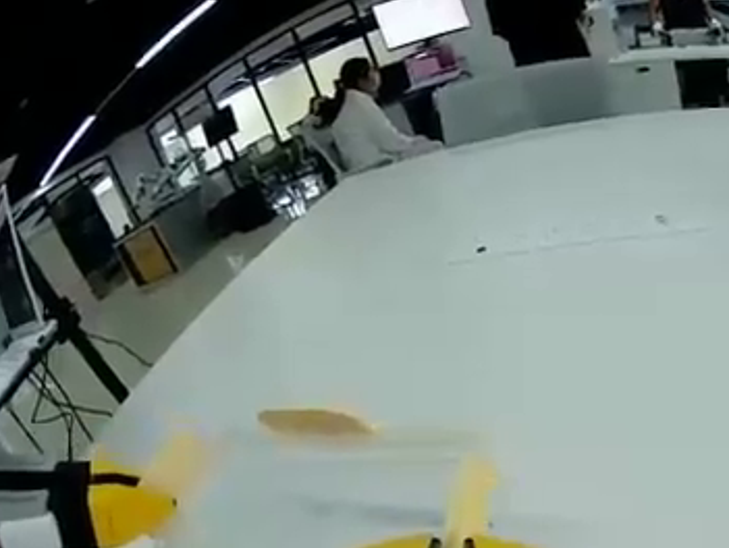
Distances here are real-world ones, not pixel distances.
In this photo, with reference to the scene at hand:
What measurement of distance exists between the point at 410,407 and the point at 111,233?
237.85 inches

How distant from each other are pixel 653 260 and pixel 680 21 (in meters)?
3.285

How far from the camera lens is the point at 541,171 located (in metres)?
0.654

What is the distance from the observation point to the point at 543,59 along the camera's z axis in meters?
1.759

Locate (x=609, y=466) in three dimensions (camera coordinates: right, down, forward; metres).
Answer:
(0.132, 0.105, 0.195)

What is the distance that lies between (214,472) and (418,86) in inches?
108.11

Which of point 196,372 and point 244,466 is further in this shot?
point 196,372

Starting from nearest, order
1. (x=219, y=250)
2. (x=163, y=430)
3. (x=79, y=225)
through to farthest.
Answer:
(x=163, y=430) < (x=219, y=250) < (x=79, y=225)

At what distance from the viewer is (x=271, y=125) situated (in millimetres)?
4980

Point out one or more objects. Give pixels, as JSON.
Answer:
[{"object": "latch", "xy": [462, 519]}]

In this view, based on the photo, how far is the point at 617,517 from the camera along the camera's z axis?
0.167 meters

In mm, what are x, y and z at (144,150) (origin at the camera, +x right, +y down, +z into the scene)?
(-3186, -1796, 5521)

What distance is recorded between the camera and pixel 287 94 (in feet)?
15.709

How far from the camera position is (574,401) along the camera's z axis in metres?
0.247

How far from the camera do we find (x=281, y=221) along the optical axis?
13.657ft

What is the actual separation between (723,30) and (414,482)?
3.596m

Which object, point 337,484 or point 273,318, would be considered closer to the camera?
point 337,484

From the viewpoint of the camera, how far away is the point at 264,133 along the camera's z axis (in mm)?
5057
